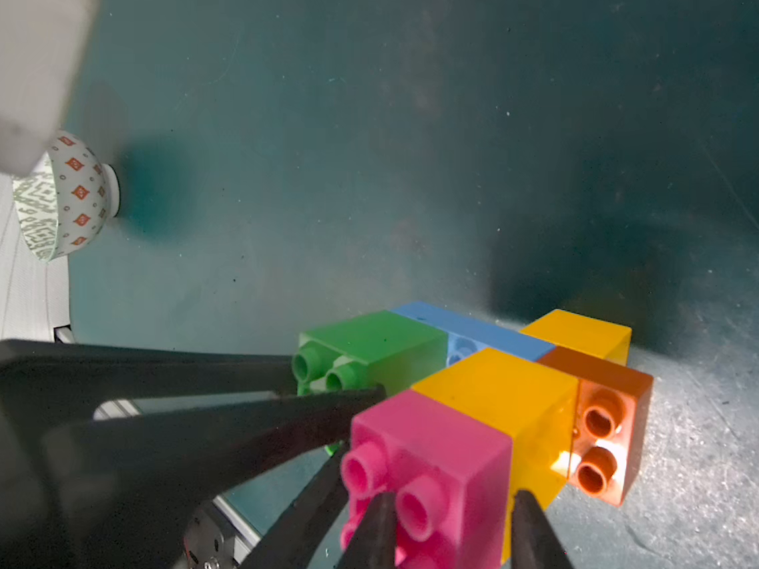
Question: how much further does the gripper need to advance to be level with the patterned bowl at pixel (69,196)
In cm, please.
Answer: 30.1cm.

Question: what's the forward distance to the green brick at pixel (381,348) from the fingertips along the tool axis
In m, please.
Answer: 0.055m.

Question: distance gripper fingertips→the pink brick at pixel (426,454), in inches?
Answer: 0.7in.

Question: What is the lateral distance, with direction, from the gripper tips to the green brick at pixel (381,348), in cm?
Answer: Left: 2.0cm.

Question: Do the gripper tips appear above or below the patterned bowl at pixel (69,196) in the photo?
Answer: Below.

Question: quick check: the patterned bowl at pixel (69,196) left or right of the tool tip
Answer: Left.

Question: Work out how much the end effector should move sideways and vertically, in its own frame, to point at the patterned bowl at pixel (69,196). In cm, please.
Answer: Left: 32.0cm; down: 3.3cm.

